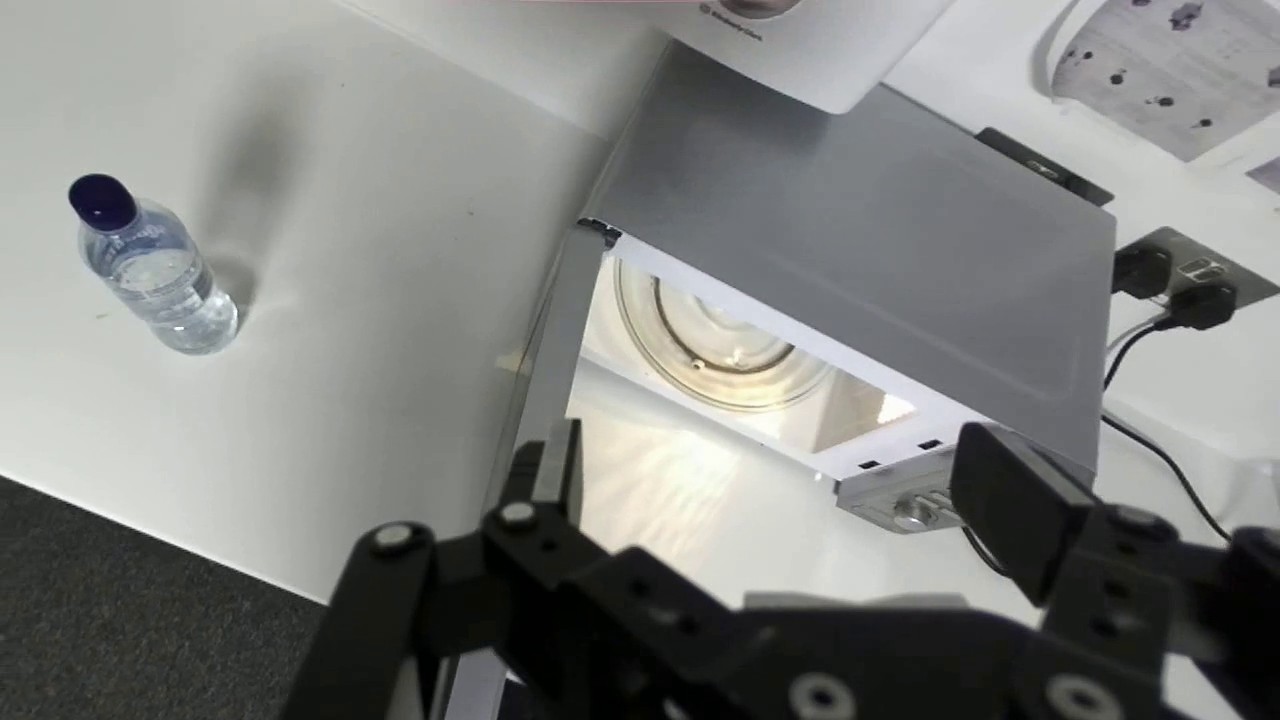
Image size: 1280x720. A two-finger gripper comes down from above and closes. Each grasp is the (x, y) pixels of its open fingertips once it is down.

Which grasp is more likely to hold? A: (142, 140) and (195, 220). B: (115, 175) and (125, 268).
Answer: B

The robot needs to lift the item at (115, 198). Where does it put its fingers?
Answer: [[68, 259], [180, 203]]

